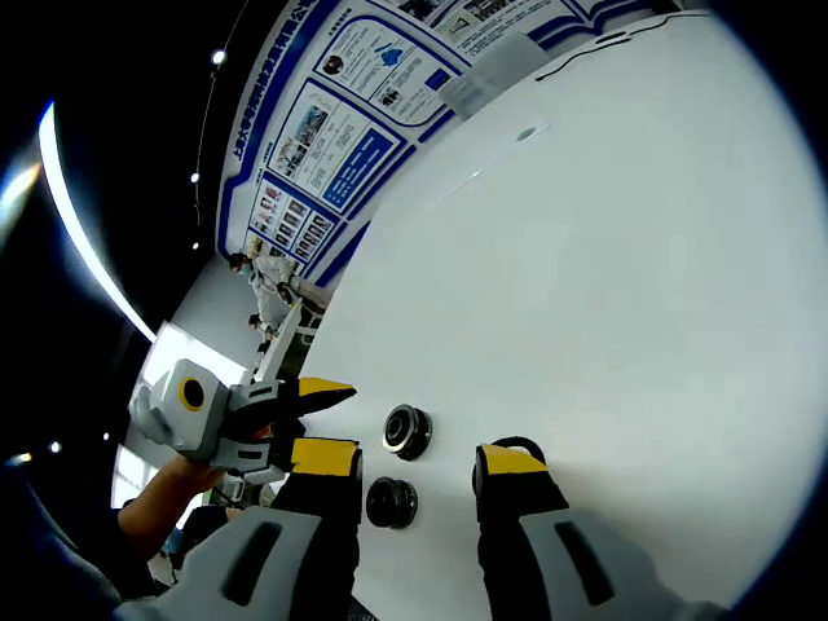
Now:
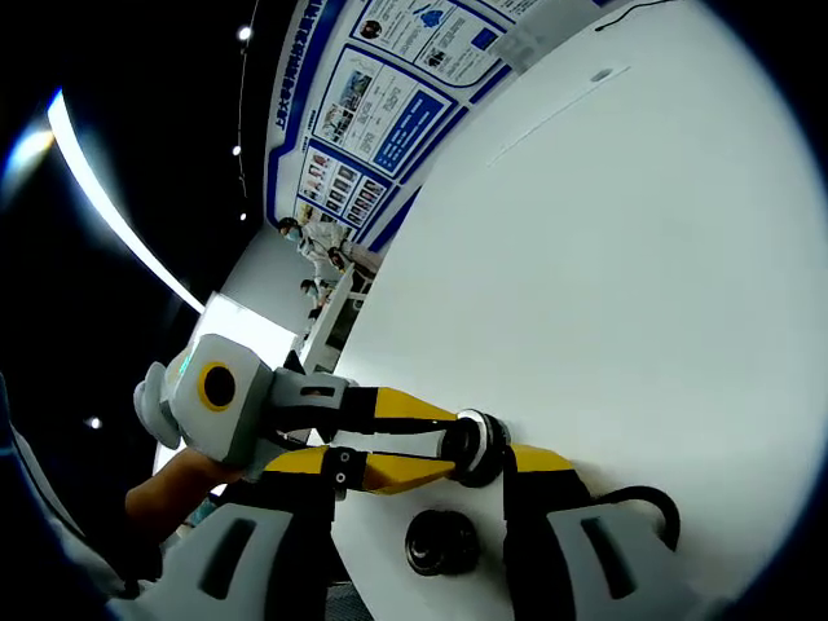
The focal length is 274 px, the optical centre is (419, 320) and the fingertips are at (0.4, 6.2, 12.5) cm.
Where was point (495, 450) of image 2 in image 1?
[420, 432]
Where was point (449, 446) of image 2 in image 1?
[390, 431]
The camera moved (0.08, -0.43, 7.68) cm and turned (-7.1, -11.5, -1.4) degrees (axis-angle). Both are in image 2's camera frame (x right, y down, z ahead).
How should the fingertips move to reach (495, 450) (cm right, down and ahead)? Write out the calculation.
Match in image 1: (420, 432)
Lens distortion: large, but it has little effect on this depth
With the camera's turn undone = (420, 432) rotated by (7.1, 11.5, 1.4) degrees = (472, 396)
Disparity in y = 396 − 450 = -54 px
Pixels from centre = 396 − 320 = 76 px
Depth = (focal length × move down − pixels from centre × move ahead) / disparity = (274 × (-0.43) − 76 × 7.68) / (-54) = (-117.82 − 583.68) / (-54) = -701.5 / (-54) = 13.0 cm
Right of the camera ≈ 4.0 cm
Down from the camera ≈ 6.9 cm
From the fingertips = (right, down, depth) − fingertips = (4.0, 6.9, 13.0) − (0.4, 6.2, 12.5) = (3.6, 0.7, 0.5) cm
Would closing now pinch that exact spot? maybe
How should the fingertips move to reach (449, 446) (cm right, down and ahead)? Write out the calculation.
Match in image 1: (390, 431)
Lens distortion: small
With the camera's turn undone = (390, 431) rotated by (7.1, 11.5, 1.4) degrees = (443, 393)
Disparity in y = 393 − 446 = -53 px
Pixels from centre = 393 − 320 = 73 px
Depth = (focal length × move down − pixels from centre × move ahead) / disparity = (274 × (-0.43) − 73 × 7.68) / (-53) = (-117.82 − 560.64) / (-53) = -678.46 / (-53) = 12.8 cm
Right of the camera ≈ 1.5 cm
Down from the camera ≈ 6.4 cm
From the fingertips = (right, down, depth) − fingertips = (1.5, 6.4, 12.8) − (0.4, 6.2, 12.5) = (1.1, 0.2, 0.3) cm
Would closing now pinch that exact spot? yes
